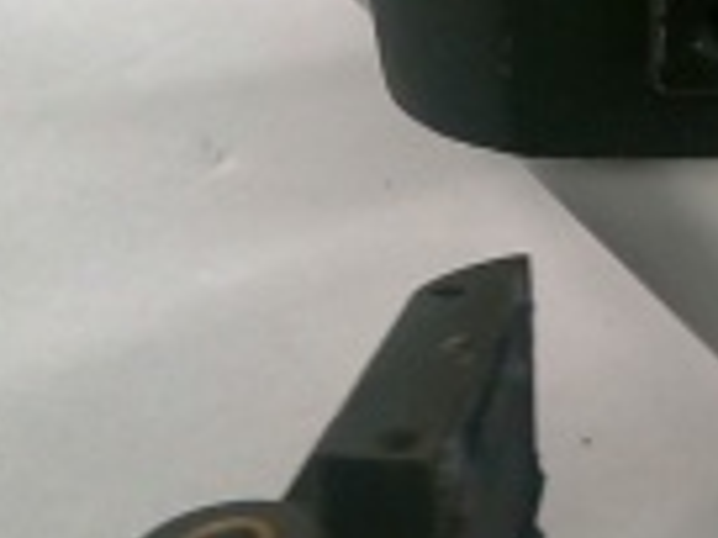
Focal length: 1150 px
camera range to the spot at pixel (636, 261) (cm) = 8
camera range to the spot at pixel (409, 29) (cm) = 7
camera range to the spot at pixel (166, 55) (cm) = 18
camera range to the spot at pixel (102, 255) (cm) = 15
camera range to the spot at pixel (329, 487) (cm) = 8
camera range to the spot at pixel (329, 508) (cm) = 8
